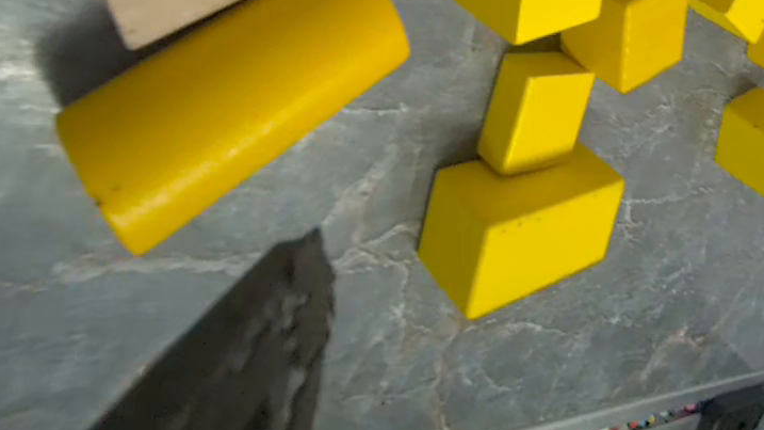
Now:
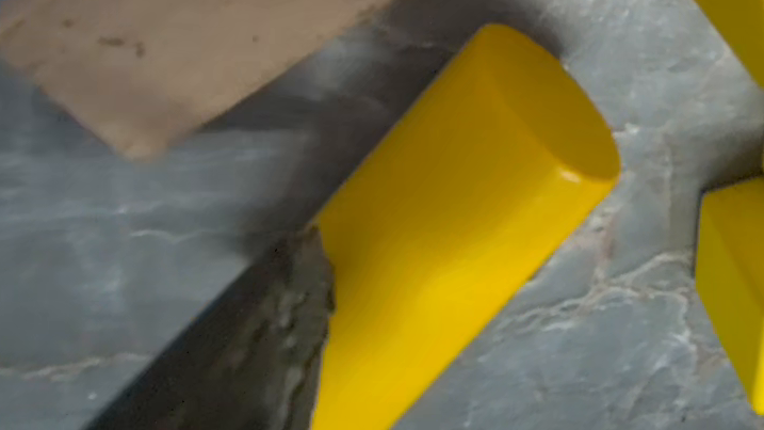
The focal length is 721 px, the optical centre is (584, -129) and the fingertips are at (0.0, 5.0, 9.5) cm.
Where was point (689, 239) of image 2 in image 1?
[421, 211]
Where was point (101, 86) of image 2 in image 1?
out of view
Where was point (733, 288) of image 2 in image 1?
[460, 219]
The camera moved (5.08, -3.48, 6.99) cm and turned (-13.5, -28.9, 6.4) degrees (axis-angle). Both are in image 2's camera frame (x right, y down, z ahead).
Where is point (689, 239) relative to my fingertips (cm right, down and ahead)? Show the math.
Match in image 1: (421, 211)
Lens distortion: small
Without the rotation = (421, 211) rotated by (13.5, 28.9, -6.4) degrees = (821, 19)
Parallax in y = 19 - 239 = -220 px
Pixels from centre = 19 - (-129) = 148 px
Depth = (focal length · move down - pixels from centre · move ahead) / parallax = (721 · (-3.48) - 148 · 6.99) / (-220) = (-2509.08 - 1034.52) / (-220) = -3543.6 / (-220) = 16.1 cm
Right of the camera ≈ 2.3 cm
Down from the camera ≈ 7.7 cm
From the fingertips = (right, down, depth) - fingertips = (2.3, 7.7, 16.1) - (0.0, 5.0, 9.5) = (2.3, 2.7, 6.6) cm
Is that point where the fingertips would close? no
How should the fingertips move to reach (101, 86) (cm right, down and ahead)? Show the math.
Match in image 1: out of view, so can't triangulate
Depth by eye ≈ 8.7 cm
Right of the camera ≈ -5.8 cm
Down from the camera ≈ 2.4 cm
From the fingertips = (right, down, depth) - fingertips = (-5.8, 2.4, 8.7) - (0.0, 5.0, 9.5) = (-5.8, -2.6, -0.8) cm
Is that point where the fingertips would close? no
